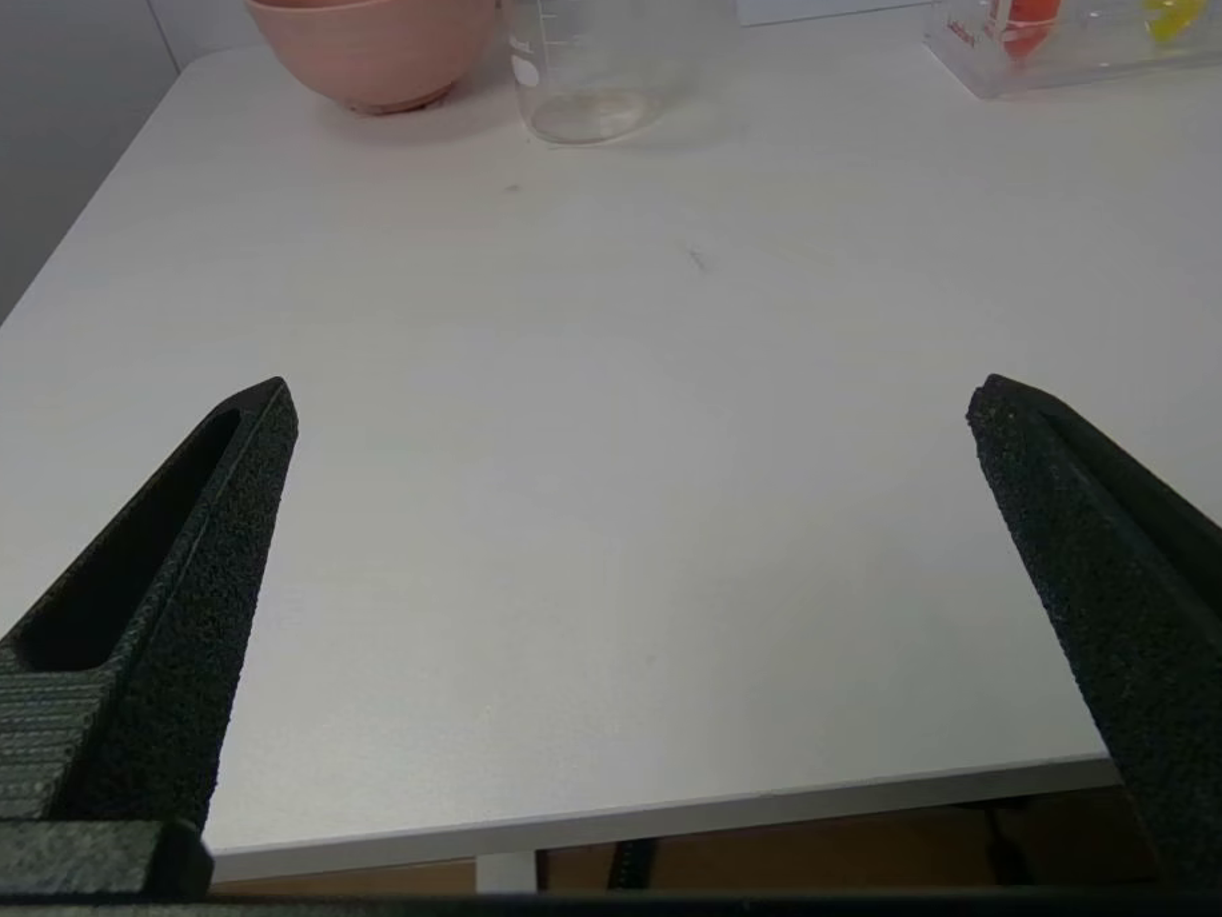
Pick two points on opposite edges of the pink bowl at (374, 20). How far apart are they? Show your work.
True size ≈ 12.6 cm
Edges: (263, 34), (491, 34)
Size in the image = 491 − 263 = 228 px
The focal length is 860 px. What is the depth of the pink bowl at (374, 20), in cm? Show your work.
Distance = focal length × true size ÷ size in the image = 860 × 12.6 ÷ 228 = 47.5 cm
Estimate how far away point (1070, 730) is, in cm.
21.1
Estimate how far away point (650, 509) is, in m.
0.277
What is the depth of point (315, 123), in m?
0.509
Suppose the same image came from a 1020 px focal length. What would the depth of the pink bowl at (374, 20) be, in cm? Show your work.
Distance = focal length × true size ÷ size in the image = 1020 × 12.6 ÷ 228 = 56.4 cm
